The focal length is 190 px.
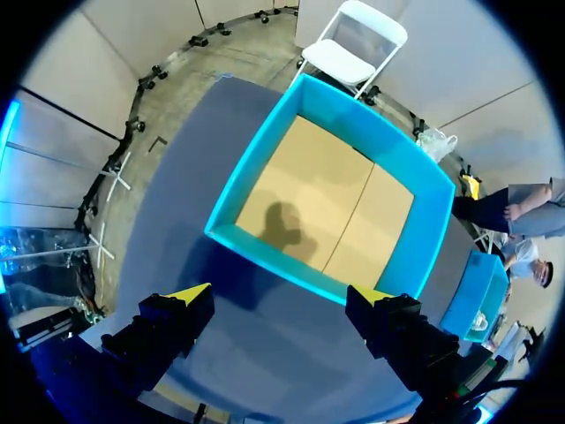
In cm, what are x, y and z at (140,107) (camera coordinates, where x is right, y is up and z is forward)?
(-127.8, 99.2, 112.0)

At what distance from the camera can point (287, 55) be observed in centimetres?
118.6

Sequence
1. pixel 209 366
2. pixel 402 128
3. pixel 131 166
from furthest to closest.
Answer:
1. pixel 402 128
2. pixel 131 166
3. pixel 209 366

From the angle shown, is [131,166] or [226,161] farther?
[131,166]

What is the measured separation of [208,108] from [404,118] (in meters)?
1.64

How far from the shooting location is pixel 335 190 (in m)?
0.38

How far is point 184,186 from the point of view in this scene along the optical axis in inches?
14.67

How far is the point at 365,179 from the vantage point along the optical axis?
1.266ft

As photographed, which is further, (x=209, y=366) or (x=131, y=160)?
(x=131, y=160)

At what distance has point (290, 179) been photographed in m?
0.38

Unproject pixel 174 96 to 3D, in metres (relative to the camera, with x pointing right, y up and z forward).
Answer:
(-0.894, 1.001, 1.139)

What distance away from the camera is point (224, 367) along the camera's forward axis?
0.37 meters

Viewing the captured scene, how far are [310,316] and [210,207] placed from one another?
0.33 m

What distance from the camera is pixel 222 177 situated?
37.7 centimetres

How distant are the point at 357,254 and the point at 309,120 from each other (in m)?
0.32

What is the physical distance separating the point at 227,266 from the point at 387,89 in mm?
1657

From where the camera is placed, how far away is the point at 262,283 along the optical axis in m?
0.38

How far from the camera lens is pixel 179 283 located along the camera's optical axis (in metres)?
0.37

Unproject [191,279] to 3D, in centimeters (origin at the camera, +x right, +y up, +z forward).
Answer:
(-20.3, -14.4, 37.1)

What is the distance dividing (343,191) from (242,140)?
0.25m

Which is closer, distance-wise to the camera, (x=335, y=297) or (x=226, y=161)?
(x=335, y=297)

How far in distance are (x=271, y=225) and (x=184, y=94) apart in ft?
4.92

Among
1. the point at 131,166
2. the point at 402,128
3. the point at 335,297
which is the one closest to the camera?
the point at 335,297
